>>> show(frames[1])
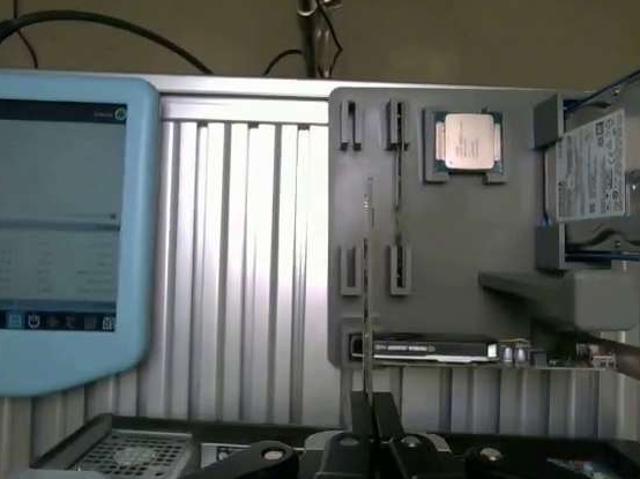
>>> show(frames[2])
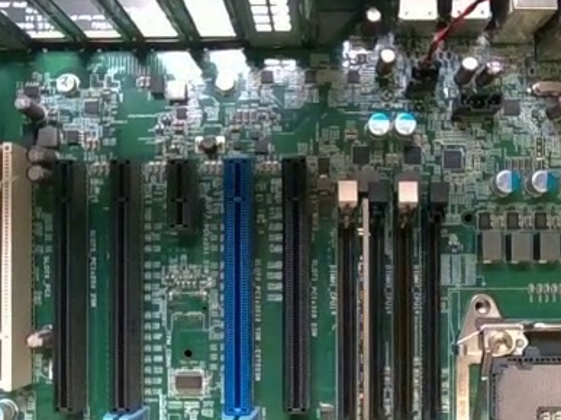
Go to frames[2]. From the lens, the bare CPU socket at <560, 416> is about 19.3 cm away.
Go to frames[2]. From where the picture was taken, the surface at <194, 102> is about 21.8 cm away.
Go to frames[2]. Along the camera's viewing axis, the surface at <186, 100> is 21.8 cm out.
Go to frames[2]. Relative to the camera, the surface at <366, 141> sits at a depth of 21.1 cm.
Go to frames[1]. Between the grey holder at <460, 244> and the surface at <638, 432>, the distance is 21.0 cm.
